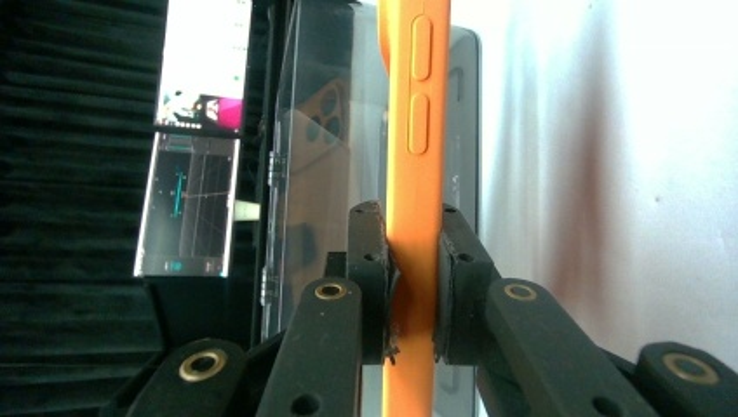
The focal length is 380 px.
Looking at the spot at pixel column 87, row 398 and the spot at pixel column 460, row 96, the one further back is the spot at pixel column 87, row 398.
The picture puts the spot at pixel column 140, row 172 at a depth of 1.74 m.
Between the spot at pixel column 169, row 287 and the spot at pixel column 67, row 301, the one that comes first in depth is the spot at pixel column 169, row 287.
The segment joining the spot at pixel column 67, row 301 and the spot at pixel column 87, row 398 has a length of 0.43 m.
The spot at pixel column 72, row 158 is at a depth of 1.68 m.
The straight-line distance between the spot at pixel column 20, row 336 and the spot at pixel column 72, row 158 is 0.78 m.
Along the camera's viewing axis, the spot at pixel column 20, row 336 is 1.59 m out.
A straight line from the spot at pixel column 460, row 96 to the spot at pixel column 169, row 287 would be 1.40 m long.
